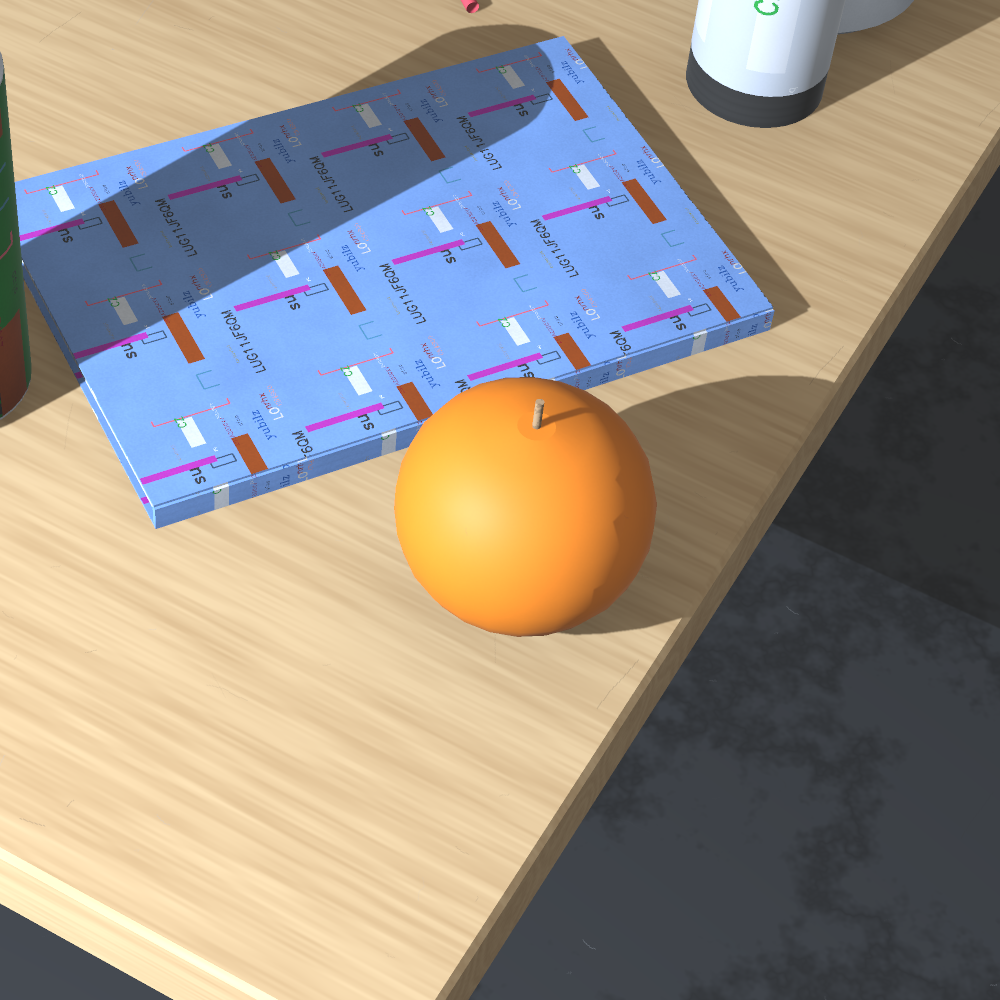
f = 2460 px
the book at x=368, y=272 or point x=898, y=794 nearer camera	The book at x=368, y=272
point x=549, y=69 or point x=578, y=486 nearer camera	Point x=578, y=486
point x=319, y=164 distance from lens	86cm
